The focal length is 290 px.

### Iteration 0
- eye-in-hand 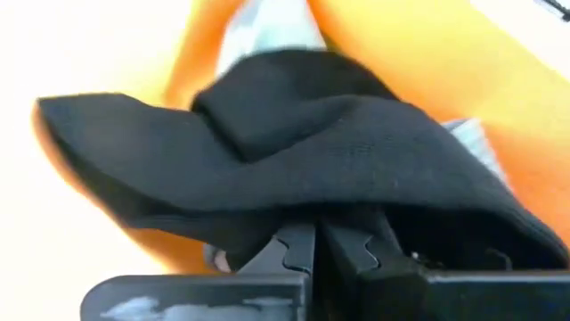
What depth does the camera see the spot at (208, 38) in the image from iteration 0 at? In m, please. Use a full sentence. Seen from the camera, the spot at (208, 38) in the image from iteration 0 lies at a depth of 0.142 m.

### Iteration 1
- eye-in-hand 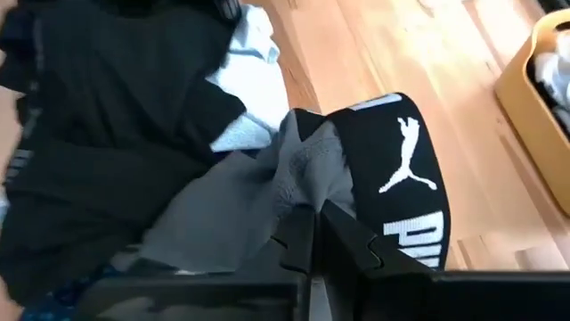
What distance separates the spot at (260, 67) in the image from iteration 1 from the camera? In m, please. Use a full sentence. The spot at (260, 67) in the image from iteration 1 lies at roughly 0.306 m from the camera.
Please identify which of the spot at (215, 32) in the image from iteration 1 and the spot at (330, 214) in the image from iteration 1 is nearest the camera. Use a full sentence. Measured from the camera, the closer of the spot at (215, 32) in the image from iteration 1 and the spot at (330, 214) in the image from iteration 1 is the spot at (330, 214) in the image from iteration 1.

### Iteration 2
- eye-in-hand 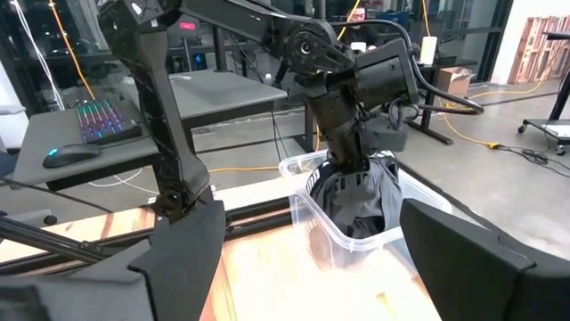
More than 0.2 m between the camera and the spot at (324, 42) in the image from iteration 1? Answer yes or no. Yes
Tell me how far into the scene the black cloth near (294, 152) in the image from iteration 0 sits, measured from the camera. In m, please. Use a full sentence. Along the camera's viewing axis, the black cloth near (294, 152) in the image from iteration 0 is 0.094 m out.
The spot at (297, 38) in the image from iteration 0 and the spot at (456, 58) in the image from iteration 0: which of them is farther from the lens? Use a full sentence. Comparing the spot at (297, 38) in the image from iteration 0 with the spot at (456, 58) in the image from iteration 0, the object at greater depth is the spot at (297, 38) in the image from iteration 0.
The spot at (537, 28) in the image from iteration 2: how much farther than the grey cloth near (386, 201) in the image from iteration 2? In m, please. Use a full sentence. Seen from the camera, the spot at (537, 28) in the image from iteration 2 lies further off than the grey cloth near (386, 201) in the image from iteration 2 by about 3.337 m.
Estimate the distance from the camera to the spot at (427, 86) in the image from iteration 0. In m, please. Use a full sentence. The scene depth at the spot at (427, 86) in the image from iteration 0 is 0.116 m.
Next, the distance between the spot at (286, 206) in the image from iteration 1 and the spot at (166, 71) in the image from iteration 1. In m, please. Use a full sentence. A string stretched from the spot at (286, 206) in the image from iteration 1 to the spot at (166, 71) in the image from iteration 1 would measure 0.192 m.
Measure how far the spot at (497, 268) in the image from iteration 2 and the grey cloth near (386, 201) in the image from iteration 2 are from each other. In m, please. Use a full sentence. Between the spot at (497, 268) in the image from iteration 2 and the grey cloth near (386, 201) in the image from iteration 2, the distance is 0.387 m.
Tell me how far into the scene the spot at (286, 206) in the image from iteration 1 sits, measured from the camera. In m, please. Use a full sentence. From the lens, the spot at (286, 206) in the image from iteration 1 is about 0.101 m away.
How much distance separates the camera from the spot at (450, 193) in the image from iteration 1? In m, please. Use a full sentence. Measured from the camera, the spot at (450, 193) in the image from iteration 1 is 0.290 m away.
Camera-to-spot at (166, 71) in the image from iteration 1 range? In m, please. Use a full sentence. The estimated depth of the spot at (166, 71) in the image from iteration 1 from the camera is 0.238 m.
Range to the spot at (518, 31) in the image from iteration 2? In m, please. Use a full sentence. From the lens, the spot at (518, 31) in the image from iteration 2 is about 3.877 m away.
